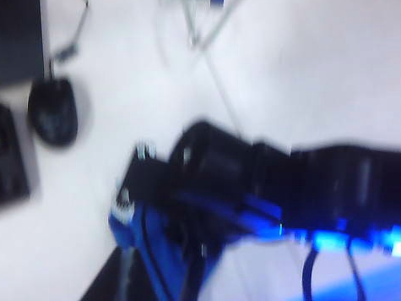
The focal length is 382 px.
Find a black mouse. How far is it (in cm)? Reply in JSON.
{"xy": [53, 113], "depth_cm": 49.8}
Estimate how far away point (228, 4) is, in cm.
59.5
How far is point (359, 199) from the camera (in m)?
0.221
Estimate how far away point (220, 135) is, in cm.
26.8
